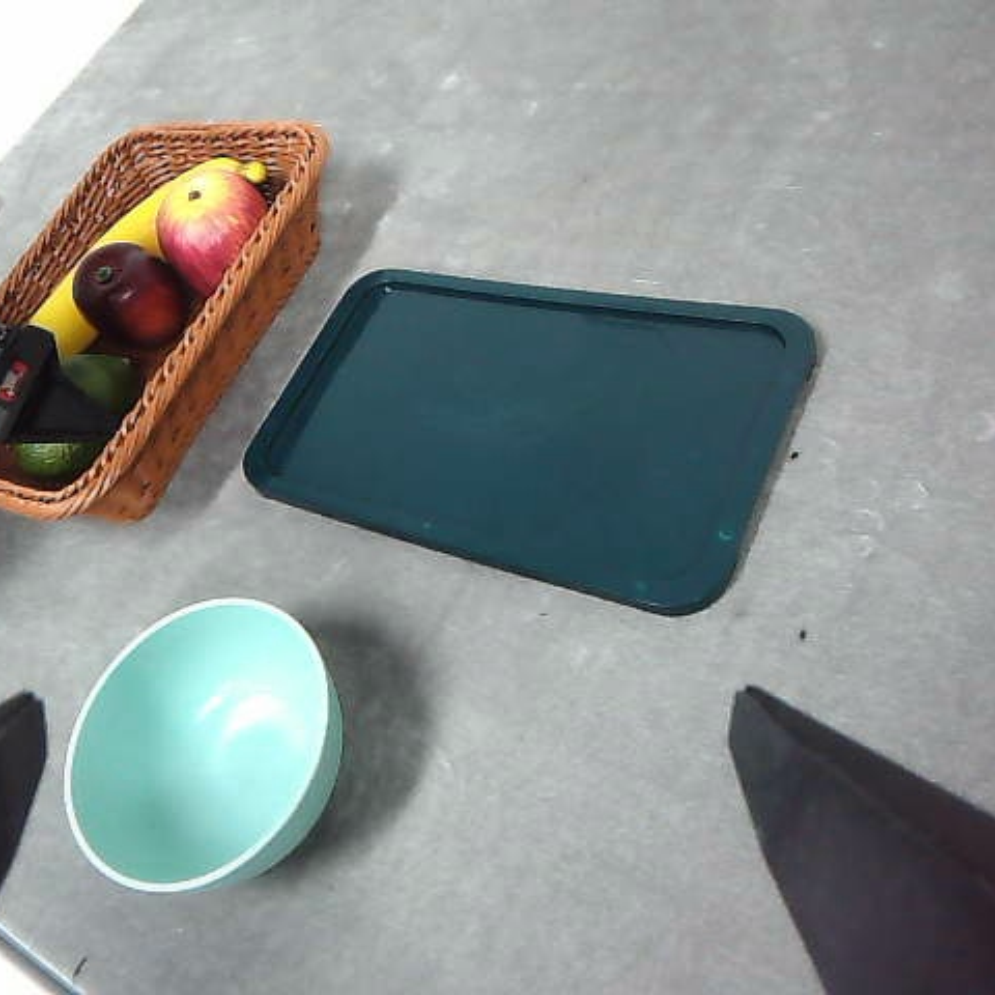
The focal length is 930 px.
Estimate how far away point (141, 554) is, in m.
0.520
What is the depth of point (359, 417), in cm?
51.2
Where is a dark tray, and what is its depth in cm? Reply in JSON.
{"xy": [581, 440], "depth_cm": 44.8}
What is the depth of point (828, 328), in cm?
43.4
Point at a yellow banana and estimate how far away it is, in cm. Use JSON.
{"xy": [73, 336], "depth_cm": 58.1}
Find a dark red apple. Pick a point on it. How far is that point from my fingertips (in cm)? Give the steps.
Where the fingertips would meet: at (395, 719), depth ~ 12.3 cm
Dark red apple: at (129, 291), depth ~ 55.1 cm
Ahead = object depth - fingertip depth = 55.1 - 12.3 = 42.8 cm
Right of the fingertips ~ -15.3 cm
Down from the fingertips ~ -15.0 cm
Straight-line distance = sqrt(ahead**2 + right**2 + down**2) = sqrt(42.8**2 + (-15.3)**2 + (-15.0)**2) = 47.9 cm
